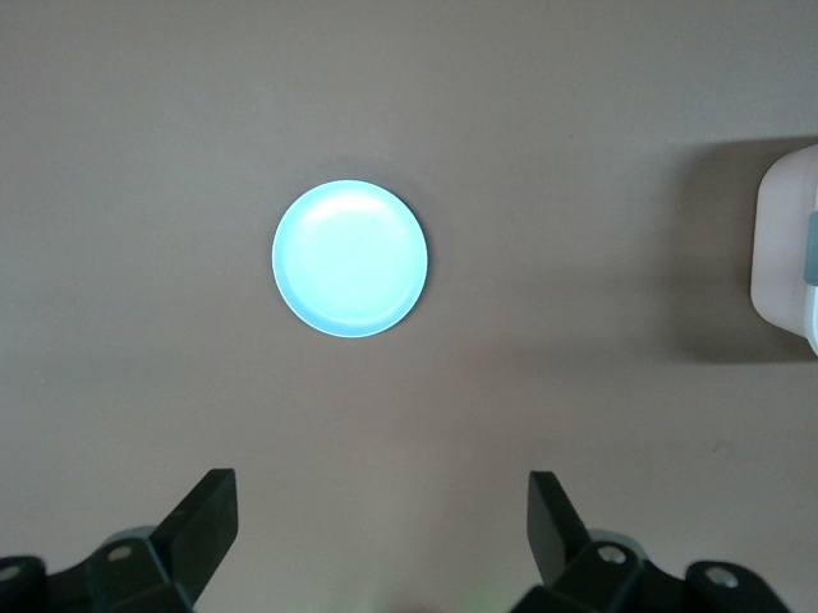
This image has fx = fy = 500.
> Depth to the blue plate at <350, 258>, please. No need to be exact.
approx. 60 centimeters
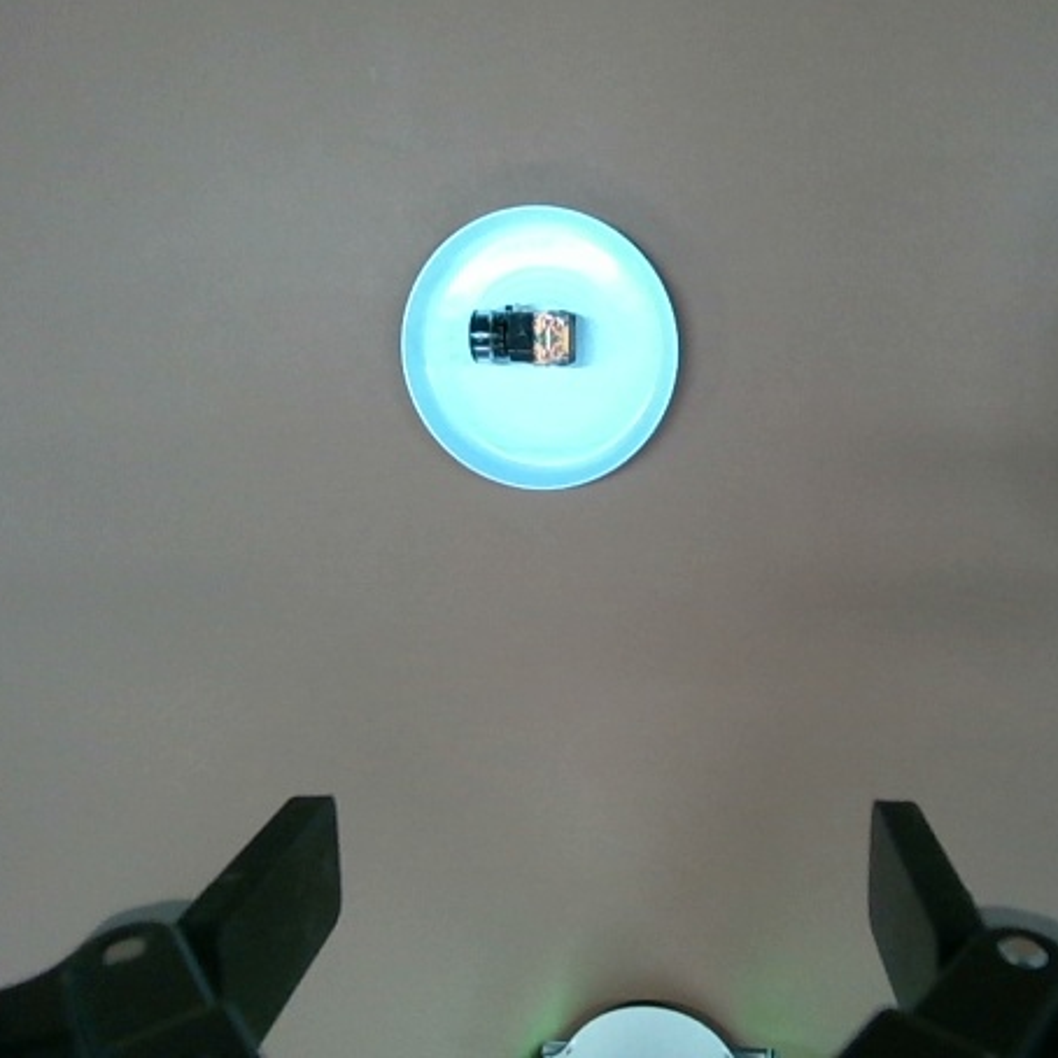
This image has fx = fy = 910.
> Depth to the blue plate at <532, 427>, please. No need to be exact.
approx. 62 centimeters
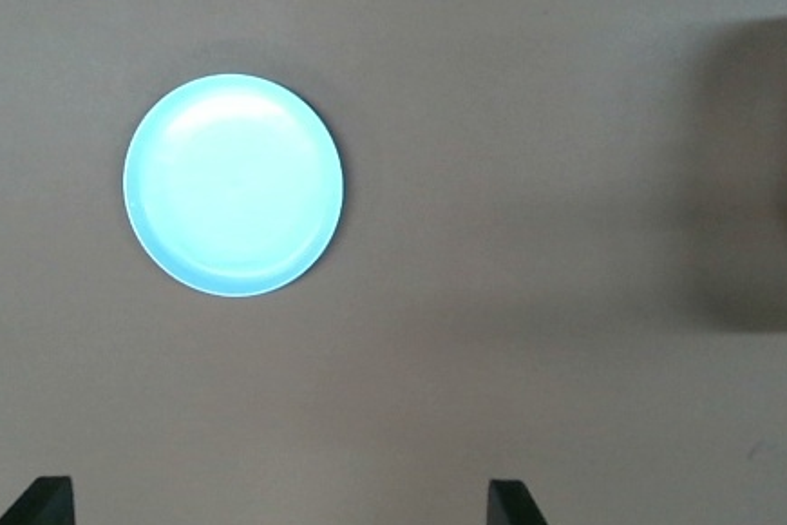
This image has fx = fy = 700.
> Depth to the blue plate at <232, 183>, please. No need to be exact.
approx. 60 centimeters
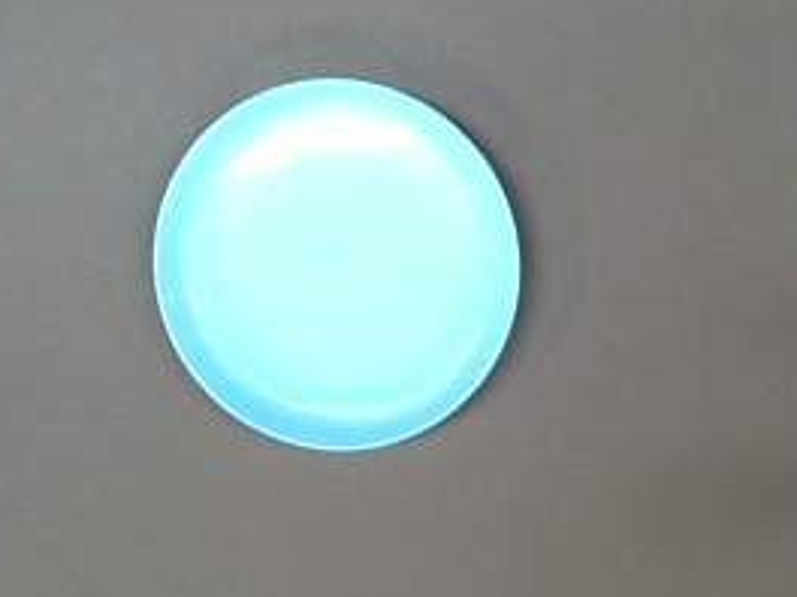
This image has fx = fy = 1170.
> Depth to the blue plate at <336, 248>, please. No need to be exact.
approx. 59 centimeters
